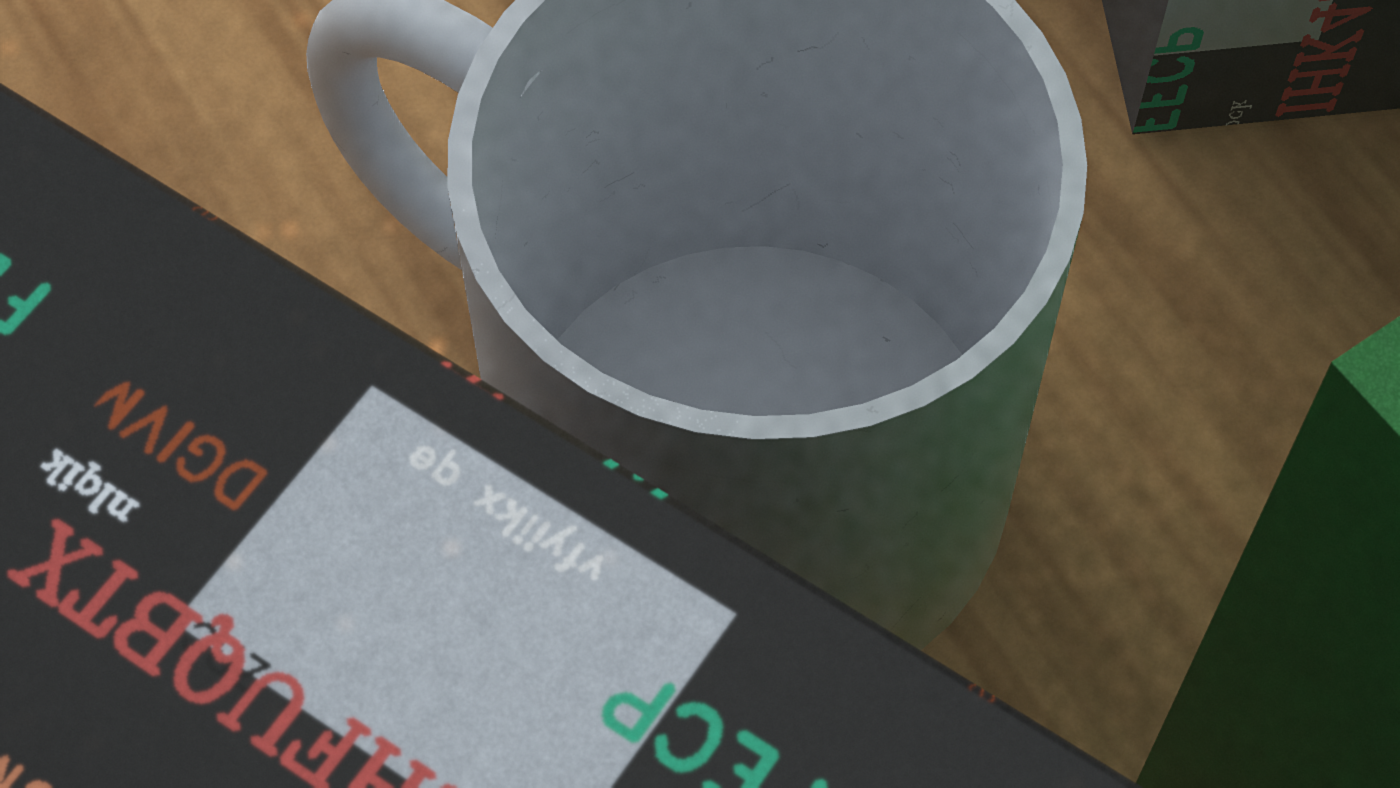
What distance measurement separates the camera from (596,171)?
14.45 inches

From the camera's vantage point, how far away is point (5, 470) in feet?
0.520

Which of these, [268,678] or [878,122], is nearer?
[268,678]

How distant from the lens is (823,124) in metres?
0.369

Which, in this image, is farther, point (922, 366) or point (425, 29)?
point (922, 366)

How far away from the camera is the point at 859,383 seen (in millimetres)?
391

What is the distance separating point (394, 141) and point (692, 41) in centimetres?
5.1

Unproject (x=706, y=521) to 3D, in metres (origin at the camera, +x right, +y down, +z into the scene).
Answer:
(0.000, 0.008, 0.157)

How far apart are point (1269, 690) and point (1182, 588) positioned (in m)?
0.130

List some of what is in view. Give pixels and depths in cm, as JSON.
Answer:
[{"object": "mug", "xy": [752, 252], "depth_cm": 40.2}]

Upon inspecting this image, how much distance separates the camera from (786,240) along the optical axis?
40.0cm

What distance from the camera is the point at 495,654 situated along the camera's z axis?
15.3 cm

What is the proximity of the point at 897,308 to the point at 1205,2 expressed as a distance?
67 mm

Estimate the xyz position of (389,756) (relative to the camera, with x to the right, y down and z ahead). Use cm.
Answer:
(-1.8, 2.2, 15.0)

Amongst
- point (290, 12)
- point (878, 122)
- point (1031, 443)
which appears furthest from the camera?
point (290, 12)

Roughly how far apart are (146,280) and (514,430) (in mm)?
27

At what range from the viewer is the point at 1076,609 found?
0.378 metres

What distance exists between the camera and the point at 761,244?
1.320 feet
